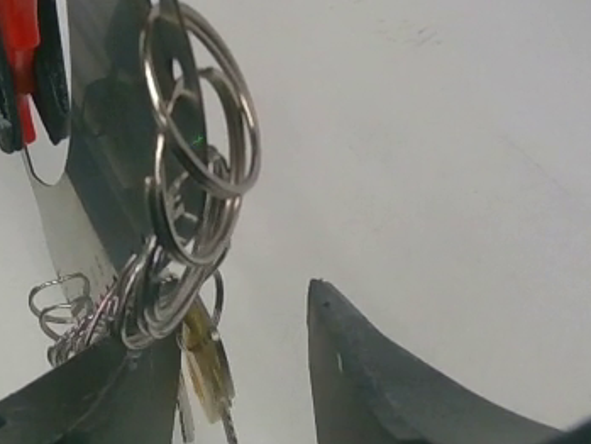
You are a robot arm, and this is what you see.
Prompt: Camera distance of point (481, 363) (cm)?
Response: 39.9

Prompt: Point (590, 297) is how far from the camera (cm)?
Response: 43.1

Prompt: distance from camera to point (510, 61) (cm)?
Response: 57.9

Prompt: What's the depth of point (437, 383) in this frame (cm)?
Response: 9.1

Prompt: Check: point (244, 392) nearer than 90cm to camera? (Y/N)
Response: Y.

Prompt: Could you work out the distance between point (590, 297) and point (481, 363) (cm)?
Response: 9.1

